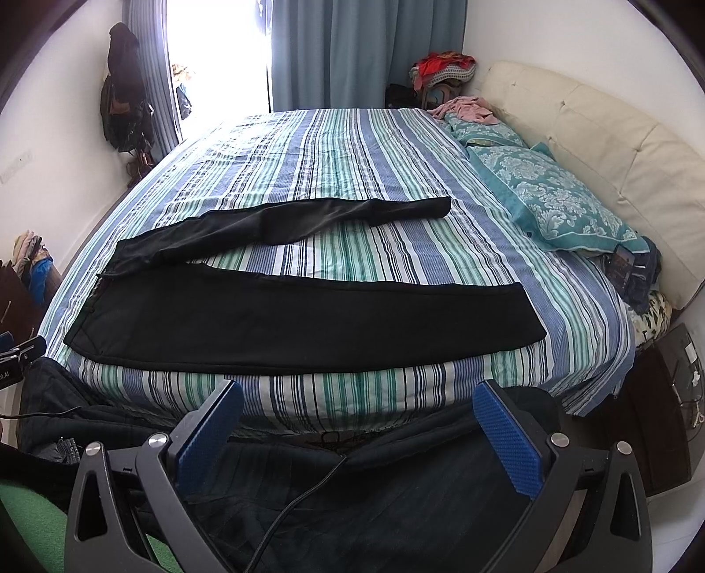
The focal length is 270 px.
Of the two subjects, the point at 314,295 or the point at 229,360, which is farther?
the point at 314,295

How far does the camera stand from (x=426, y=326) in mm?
400

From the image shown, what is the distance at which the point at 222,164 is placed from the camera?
2.776ft

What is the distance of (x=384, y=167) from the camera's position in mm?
833

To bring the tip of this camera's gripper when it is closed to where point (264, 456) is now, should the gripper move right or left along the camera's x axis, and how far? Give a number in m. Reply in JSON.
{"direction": "left", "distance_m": 0.114}

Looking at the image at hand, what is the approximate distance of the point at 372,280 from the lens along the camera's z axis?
47.2cm

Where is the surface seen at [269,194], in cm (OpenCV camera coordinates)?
(-23.8, -29.9, 67.7)

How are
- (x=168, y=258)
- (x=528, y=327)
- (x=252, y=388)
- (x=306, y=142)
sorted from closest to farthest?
(x=252, y=388)
(x=528, y=327)
(x=168, y=258)
(x=306, y=142)

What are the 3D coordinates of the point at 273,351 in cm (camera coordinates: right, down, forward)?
(-11.5, 6.9, 36.2)

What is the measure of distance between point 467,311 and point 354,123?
4.124ft

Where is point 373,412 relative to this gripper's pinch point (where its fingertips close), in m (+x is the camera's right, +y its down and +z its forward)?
(0.024, 0.117, 0.225)

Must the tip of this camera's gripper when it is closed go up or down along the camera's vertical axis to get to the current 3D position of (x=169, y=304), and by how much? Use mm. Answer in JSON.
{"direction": "up", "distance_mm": 32}

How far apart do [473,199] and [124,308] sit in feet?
3.038

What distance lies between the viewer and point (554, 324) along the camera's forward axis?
0.409m

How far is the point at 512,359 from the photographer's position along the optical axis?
37.8 cm

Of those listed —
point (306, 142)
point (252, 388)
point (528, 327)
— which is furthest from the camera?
point (306, 142)

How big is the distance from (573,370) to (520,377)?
0.148m

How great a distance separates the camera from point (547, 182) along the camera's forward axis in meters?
0.606

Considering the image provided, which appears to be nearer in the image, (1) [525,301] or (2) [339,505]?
(2) [339,505]

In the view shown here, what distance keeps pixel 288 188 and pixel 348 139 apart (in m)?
0.522

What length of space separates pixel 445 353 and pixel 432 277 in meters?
0.169

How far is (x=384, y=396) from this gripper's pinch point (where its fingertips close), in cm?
24.6

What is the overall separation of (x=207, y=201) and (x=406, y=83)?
232.0 centimetres

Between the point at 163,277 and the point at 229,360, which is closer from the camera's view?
the point at 229,360

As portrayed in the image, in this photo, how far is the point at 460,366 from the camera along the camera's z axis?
1.208ft

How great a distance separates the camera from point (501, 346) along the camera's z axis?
1.233ft

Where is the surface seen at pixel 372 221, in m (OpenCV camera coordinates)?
(0.037, -0.185, 0.596)
